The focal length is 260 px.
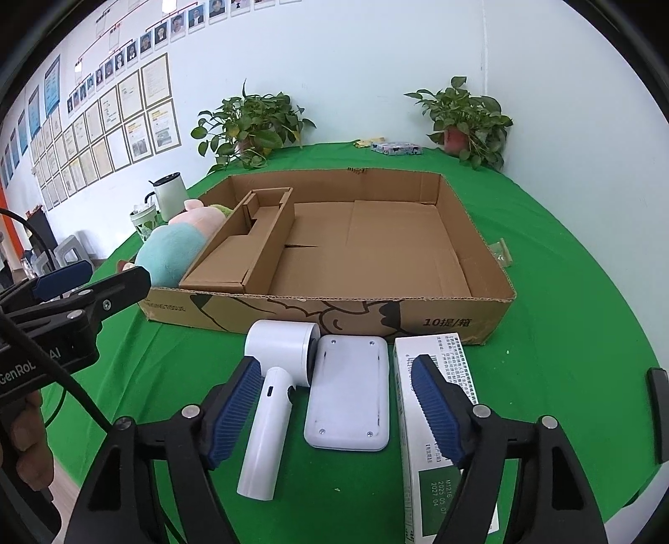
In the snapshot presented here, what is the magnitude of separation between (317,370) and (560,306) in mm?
400

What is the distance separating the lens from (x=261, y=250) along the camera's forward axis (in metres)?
0.332

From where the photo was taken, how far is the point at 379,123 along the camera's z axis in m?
1.202

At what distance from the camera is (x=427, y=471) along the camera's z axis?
0.149m

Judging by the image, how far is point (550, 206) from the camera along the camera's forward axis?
0.622 meters

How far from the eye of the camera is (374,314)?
249 millimetres

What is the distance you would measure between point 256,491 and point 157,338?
0.254 m

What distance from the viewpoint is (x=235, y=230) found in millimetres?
415

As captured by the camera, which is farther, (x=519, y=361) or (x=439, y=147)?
(x=439, y=147)

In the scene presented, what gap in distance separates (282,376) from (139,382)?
0.207 m

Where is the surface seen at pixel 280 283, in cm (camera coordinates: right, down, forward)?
(-8.4, -0.3, 37.3)

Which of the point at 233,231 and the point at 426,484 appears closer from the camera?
the point at 426,484

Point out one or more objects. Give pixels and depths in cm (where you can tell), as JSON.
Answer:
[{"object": "small inner carton", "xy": [238, 255], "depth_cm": 32.4}, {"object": "white handheld fan", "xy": [274, 377], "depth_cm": 21.2}, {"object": "plush toy", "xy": [172, 251], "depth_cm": 30.5}, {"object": "shallow cardboard box", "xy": [473, 251], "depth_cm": 34.3}, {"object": "small clear bag", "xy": [502, 251]}]

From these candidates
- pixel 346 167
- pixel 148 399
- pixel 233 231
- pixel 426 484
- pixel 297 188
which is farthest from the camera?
pixel 346 167

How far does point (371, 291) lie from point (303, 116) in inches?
51.27

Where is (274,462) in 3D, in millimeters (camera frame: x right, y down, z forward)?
(-50, 139, 167)

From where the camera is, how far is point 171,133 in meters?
1.285

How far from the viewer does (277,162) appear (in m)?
1.038
